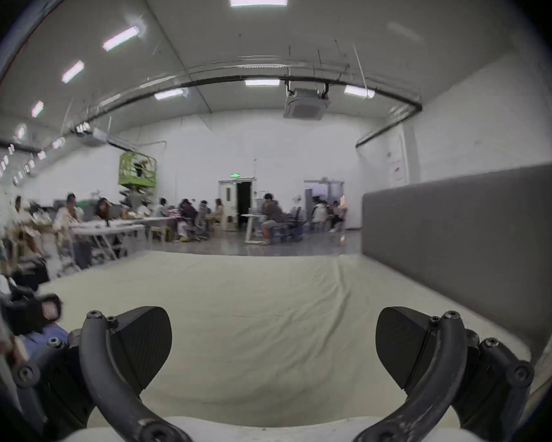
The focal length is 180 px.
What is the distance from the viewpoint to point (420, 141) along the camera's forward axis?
18.326 ft

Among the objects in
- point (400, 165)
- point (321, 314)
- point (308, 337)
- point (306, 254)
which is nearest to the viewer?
point (308, 337)

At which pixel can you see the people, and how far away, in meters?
(269, 212), 4.480 meters

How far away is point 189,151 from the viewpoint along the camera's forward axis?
6.98 metres

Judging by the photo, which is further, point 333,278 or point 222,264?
point 222,264

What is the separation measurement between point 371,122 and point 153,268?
935.3cm

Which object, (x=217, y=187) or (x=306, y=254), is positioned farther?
(x=217, y=187)

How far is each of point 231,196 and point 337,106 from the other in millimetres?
5894

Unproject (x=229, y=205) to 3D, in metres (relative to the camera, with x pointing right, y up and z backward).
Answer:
(-1.878, 0.609, -7.193)

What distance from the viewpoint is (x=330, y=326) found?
1.644 ft

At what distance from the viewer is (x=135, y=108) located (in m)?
5.29

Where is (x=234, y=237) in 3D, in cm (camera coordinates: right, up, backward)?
(-133.5, -52.9, -577.2)

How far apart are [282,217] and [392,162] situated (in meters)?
6.24

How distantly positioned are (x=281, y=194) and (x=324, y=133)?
328.5 cm

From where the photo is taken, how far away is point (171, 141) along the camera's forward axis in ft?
22.66

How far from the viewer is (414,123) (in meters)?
5.71

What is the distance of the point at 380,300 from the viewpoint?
24.46 inches

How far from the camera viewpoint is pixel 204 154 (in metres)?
7.01
